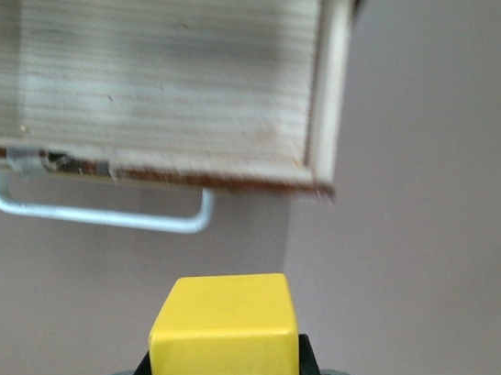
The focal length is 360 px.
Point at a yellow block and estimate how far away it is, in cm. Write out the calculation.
Location: (224, 348)
Opposite edges: (150, 357), (297, 357)
Size in pixels = 297 - 150 = 147 px
Actual size ≈ 4.9 cm
Depth = focal length · actual size / size in pixels = 360 · 4.9 / 147 = 12.0 cm
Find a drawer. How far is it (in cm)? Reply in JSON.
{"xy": [214, 93], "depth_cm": 27.7}
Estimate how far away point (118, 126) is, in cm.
28.0
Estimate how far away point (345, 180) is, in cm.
39.8
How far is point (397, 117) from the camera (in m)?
0.395
